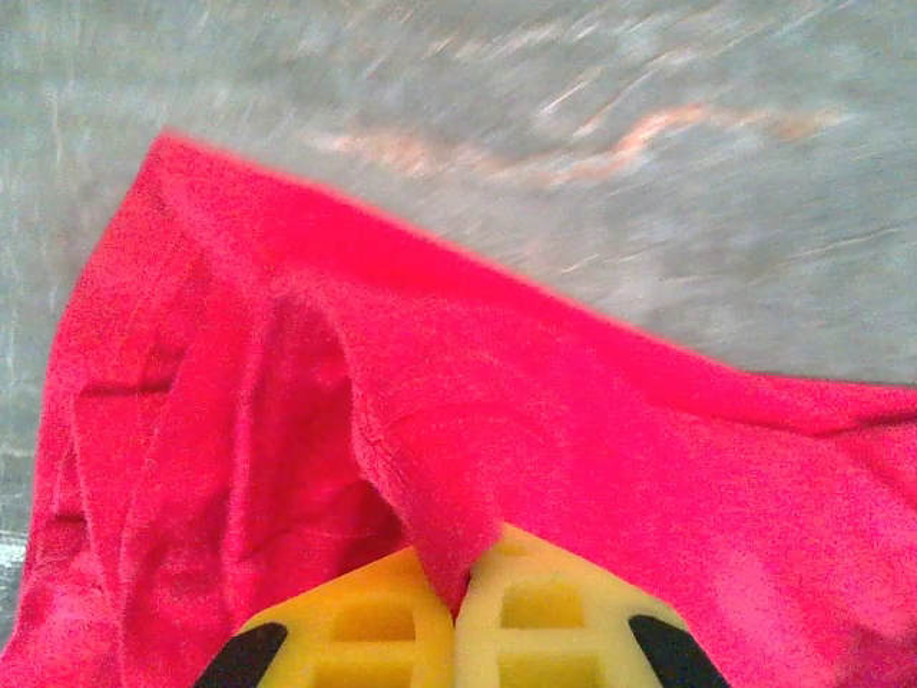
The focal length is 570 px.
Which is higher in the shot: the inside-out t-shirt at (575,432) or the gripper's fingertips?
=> The inside-out t-shirt at (575,432)
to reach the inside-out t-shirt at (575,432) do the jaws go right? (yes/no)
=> Yes
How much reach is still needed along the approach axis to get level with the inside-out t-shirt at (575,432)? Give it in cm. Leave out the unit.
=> 7.8
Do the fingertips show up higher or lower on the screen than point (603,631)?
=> Higher
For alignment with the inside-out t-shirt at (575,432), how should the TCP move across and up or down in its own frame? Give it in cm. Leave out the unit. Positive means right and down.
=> 3.6, 2.9
